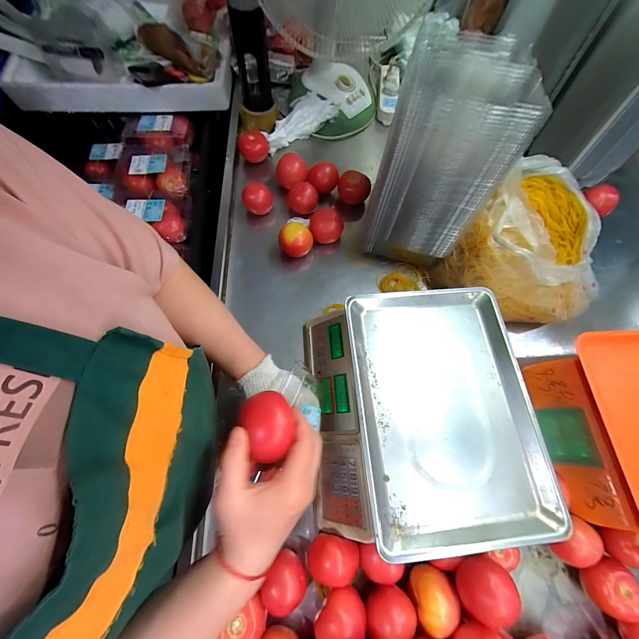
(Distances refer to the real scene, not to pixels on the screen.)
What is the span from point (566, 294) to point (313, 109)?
658 millimetres

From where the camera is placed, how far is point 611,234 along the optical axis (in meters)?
0.641

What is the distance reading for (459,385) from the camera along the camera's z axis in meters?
0.409

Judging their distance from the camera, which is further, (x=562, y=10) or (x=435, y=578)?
(x=562, y=10)

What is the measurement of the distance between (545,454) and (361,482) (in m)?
0.250

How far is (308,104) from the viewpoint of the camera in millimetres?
637

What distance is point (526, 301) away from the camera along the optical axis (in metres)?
0.477

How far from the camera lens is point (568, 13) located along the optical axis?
50.9 cm

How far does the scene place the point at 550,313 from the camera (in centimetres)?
48.5

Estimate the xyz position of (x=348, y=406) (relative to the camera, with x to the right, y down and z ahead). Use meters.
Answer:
(0.045, 0.134, 0.416)

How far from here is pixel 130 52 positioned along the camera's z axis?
670mm

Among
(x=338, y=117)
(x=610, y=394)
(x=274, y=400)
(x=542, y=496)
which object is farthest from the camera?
(x=338, y=117)

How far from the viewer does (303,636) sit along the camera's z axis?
0.363m

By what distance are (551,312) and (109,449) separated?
0.643 meters

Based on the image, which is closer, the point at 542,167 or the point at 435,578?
the point at 435,578

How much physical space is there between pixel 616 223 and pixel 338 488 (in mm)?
873

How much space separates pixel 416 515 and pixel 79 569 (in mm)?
338

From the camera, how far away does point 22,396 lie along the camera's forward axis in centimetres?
15.1

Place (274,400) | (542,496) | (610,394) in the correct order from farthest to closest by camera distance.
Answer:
1. (610,394)
2. (542,496)
3. (274,400)

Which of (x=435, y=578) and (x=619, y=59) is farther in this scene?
(x=619, y=59)

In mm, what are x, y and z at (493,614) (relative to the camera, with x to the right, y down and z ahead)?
(206, 348, 318)

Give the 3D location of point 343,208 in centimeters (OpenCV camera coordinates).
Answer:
(5.8, -26.9, 65.2)

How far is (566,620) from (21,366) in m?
0.747
